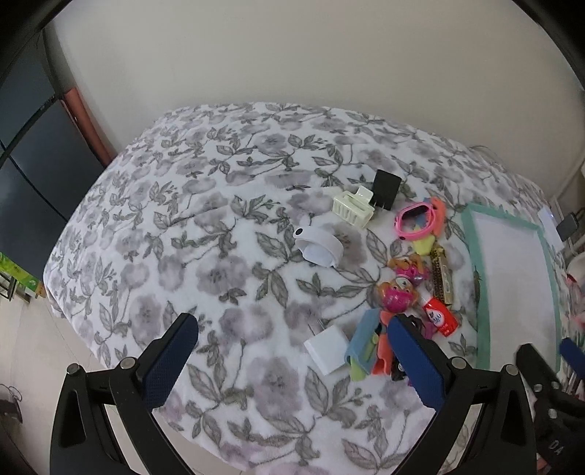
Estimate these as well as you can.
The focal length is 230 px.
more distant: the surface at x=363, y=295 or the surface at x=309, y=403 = surface at x=363, y=295
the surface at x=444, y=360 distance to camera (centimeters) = 6
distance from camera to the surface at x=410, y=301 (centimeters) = 22
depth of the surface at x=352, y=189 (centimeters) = 33
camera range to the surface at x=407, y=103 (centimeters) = 40
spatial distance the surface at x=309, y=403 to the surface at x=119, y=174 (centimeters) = 65
